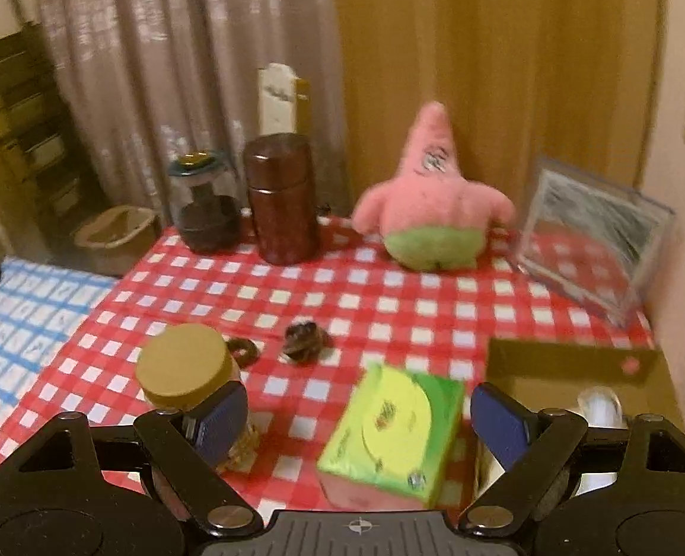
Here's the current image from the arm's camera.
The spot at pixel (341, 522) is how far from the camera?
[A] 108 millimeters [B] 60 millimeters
B
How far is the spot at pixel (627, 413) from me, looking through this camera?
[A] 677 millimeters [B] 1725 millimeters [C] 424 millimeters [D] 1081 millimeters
C
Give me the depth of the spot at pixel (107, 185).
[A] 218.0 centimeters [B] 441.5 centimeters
A
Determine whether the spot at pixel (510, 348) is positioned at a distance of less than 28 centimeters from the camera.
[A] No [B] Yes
A
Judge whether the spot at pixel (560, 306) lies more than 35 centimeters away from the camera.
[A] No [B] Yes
B
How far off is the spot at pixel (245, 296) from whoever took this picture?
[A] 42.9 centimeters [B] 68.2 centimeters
B
